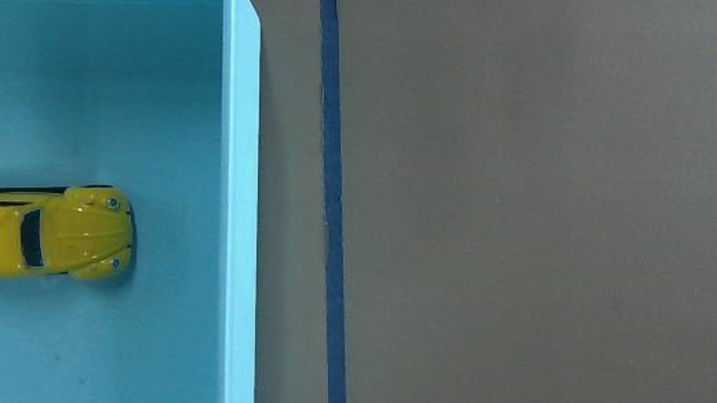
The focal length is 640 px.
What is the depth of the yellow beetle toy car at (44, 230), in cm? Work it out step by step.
Physical size ~ 4.5 cm
Opposite edges: (44, 189), (44, 275)
Size in pixels = 275 - 189 = 86 px
Distance = focal length * physical size / size in pixels = 640 * 4.5 / 86 = 33.5 cm
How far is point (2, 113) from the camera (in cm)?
35.1
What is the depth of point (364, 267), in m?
0.363
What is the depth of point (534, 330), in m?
0.367
